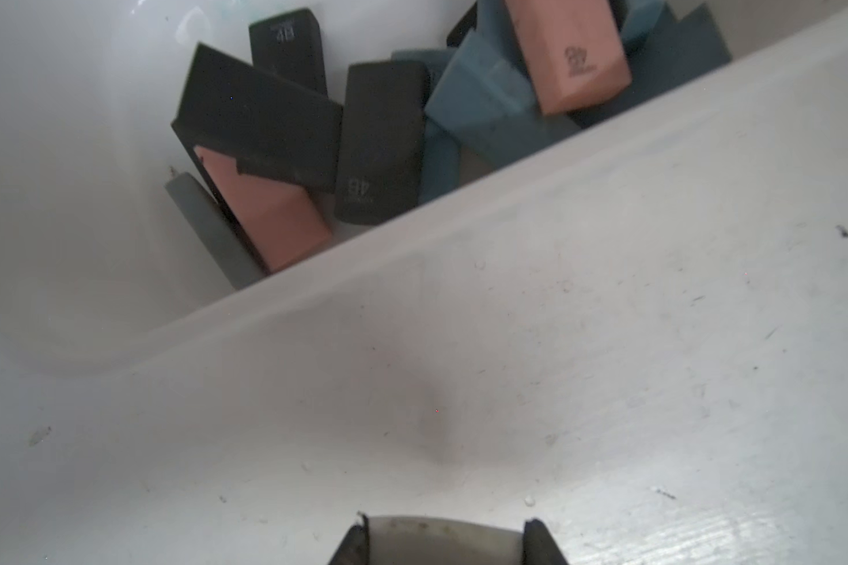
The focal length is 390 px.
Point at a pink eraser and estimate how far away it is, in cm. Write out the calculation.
Position in the image: (567, 33)
Edges: (522, 52), (615, 22)
Apparent span = sqrt((615 - 522)**2 + (52 - 22)**2) = 98 px
Actual span ~ 2.5 cm
Distance = focal length * actual span / apparent span = 390 * 2.5 / 98 = 9.9 cm
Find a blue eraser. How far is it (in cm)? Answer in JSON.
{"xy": [682, 50], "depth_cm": 10.3}
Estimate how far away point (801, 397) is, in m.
0.12
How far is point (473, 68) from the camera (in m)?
0.10
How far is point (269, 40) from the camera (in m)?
0.14
